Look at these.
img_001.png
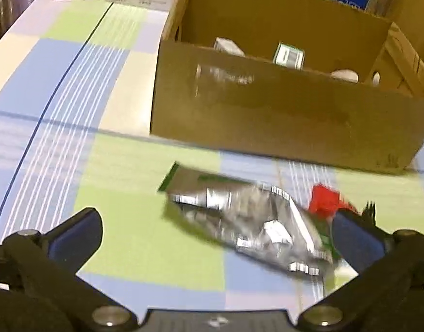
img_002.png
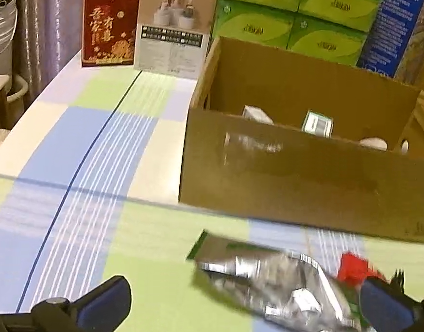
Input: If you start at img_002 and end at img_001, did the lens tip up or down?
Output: down
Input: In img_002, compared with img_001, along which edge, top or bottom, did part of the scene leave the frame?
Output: bottom
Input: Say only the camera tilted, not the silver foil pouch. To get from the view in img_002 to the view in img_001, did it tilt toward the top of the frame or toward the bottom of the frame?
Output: toward the bottom of the frame
